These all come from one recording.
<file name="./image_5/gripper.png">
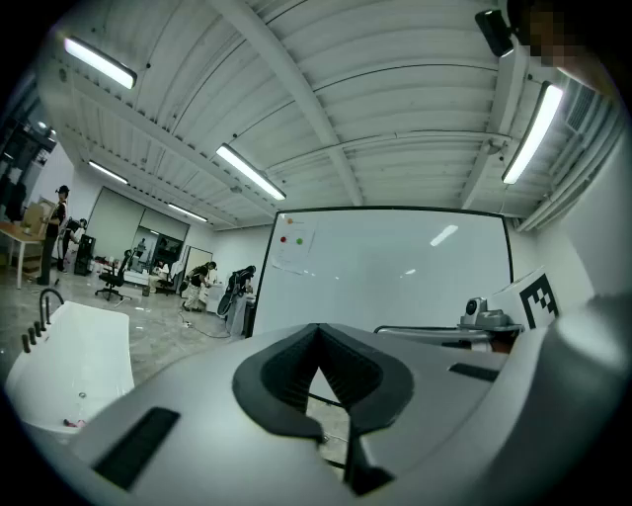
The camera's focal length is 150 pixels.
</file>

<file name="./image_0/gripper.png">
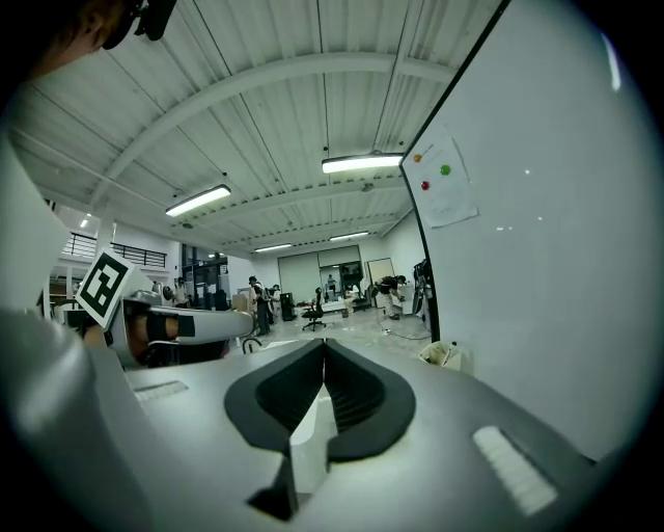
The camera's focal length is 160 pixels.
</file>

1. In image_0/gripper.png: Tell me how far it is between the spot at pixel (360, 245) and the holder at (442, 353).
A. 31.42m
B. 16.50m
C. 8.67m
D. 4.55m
D
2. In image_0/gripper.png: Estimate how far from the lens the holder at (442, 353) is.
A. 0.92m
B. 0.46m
B
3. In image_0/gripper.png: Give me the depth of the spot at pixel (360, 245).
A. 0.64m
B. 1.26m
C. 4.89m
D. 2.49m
C
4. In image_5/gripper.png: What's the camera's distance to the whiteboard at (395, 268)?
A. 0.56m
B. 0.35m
A
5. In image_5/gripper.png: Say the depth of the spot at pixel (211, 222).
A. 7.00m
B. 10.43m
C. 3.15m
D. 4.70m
D
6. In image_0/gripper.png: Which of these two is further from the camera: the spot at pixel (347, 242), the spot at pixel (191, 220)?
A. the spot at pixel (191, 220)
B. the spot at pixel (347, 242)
B
